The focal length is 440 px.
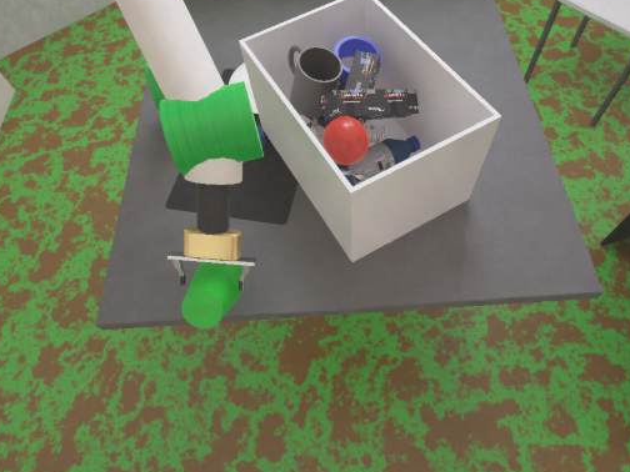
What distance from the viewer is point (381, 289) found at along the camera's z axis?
770 mm

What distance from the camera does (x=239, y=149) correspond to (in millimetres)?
595

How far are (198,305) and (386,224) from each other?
12.99 inches

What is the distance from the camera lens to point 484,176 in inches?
34.10

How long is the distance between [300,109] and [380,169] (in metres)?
0.18

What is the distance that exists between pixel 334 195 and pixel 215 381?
45.15 inches

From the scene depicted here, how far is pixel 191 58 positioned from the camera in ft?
1.91

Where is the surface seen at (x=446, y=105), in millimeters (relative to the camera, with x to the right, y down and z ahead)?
(225, -222, 753)

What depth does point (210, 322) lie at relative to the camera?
0.65 m

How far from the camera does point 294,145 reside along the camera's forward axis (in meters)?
0.78

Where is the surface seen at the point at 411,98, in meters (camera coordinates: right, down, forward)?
(0.175, -0.249, 0.799)

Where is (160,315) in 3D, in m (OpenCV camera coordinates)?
(-0.270, 0.139, 0.781)

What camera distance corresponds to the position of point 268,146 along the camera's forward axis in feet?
3.11

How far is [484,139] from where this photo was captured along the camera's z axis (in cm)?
68.2

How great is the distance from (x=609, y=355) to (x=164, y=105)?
5.422 ft

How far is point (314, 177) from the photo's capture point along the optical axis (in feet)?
2.48
